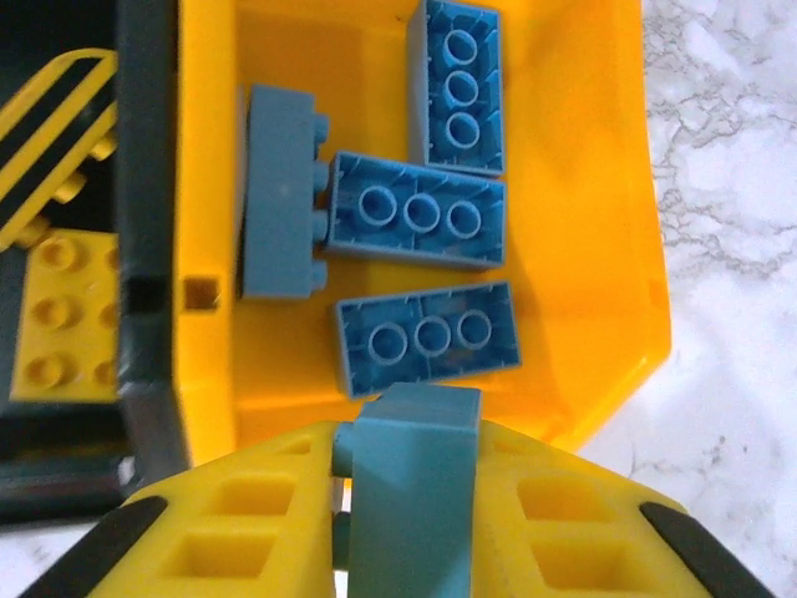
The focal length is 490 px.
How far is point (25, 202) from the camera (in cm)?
12.9
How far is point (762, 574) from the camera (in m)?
0.235
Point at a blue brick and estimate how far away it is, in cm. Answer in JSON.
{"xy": [416, 436], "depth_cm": 7.0}
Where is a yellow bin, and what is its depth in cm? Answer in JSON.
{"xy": [579, 186], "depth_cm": 15.0}
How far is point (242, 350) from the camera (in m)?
0.163
